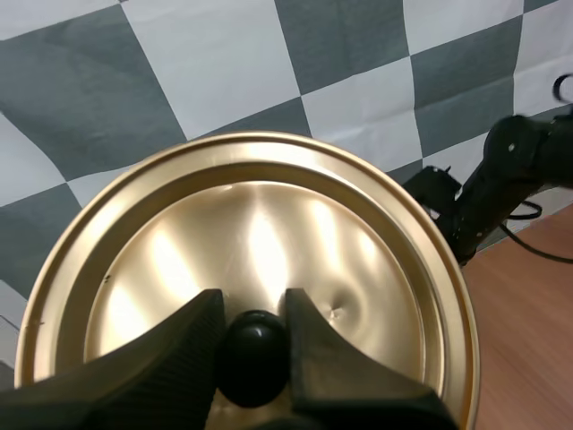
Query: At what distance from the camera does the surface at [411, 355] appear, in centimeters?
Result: Roughly 14.3 cm from the viewpoint.
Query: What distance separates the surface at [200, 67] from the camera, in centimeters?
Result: It's about 41.0 cm away.
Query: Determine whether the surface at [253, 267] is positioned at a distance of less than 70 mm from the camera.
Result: No
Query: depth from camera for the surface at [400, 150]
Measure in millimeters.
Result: About 532 mm.
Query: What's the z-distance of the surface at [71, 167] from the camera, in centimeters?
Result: Its depth is about 41.3 cm.
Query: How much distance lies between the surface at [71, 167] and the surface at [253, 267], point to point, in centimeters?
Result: I get 37.3 cm.
